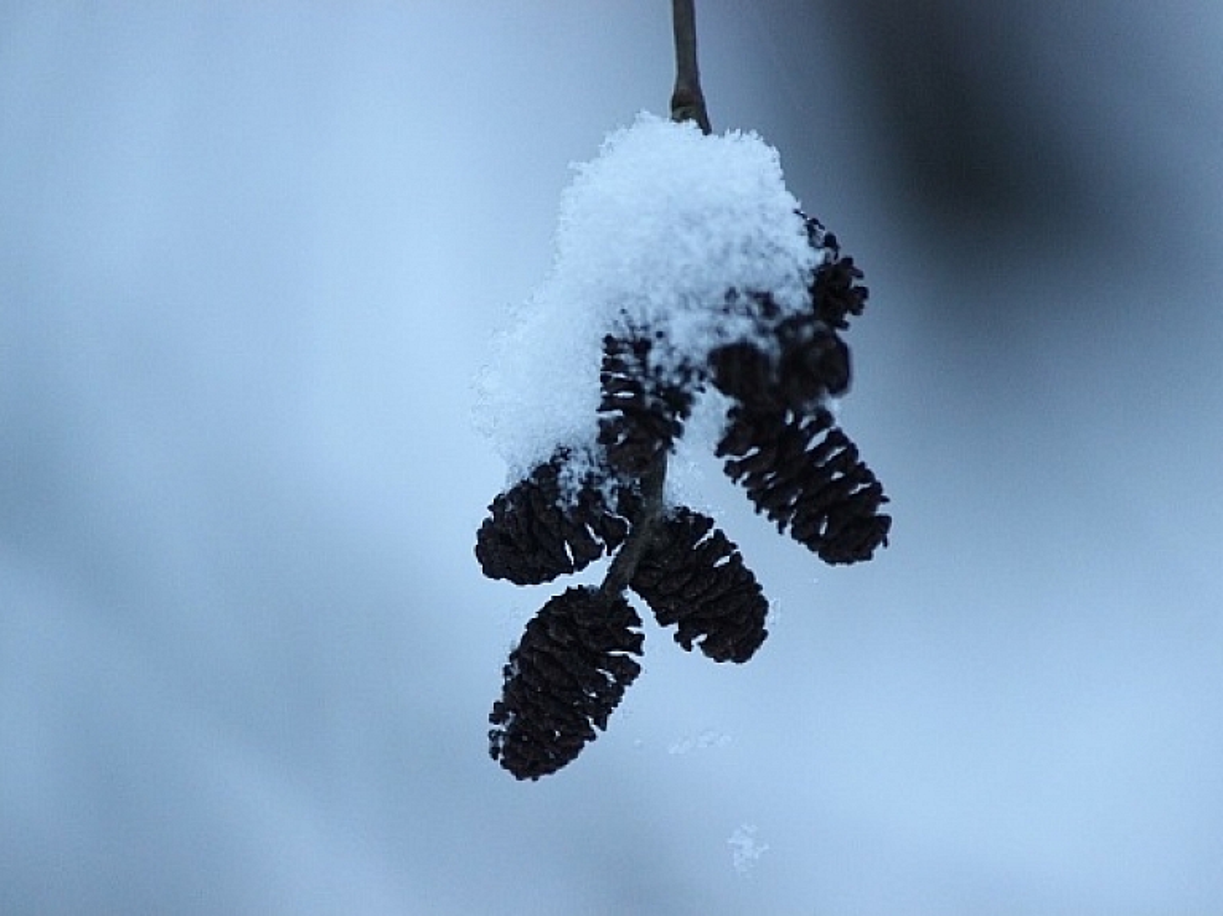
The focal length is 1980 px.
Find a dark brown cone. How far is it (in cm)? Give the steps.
Position in the image: (564, 681)
Endpoints: (510, 771), (618, 595)
Size in the image = sqrt((618 - 510)^2 + (771 - 595)^2) = 206 px
True size ≈ 1.6 cm
Distance from the camera = focal length * true size / size in the image = 1980 * 1.6 / 206 = 15.4 cm
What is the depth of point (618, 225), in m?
0.156
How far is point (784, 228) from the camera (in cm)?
14.7
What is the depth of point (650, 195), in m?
0.155
